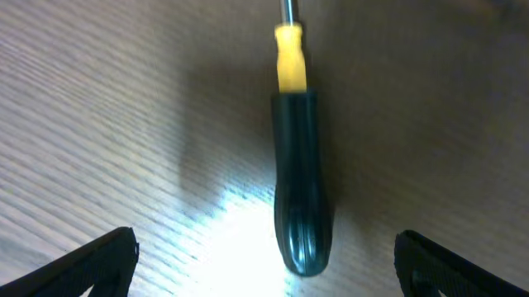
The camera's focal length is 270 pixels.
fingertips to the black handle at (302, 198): Right by 1.5 cm, up by 0.9 cm and forward by 1.4 cm.
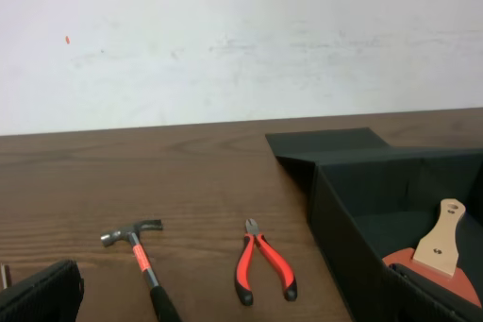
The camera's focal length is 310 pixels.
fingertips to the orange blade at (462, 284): Right by 19.9 cm, down by 13.1 cm and forward by 12.1 cm.
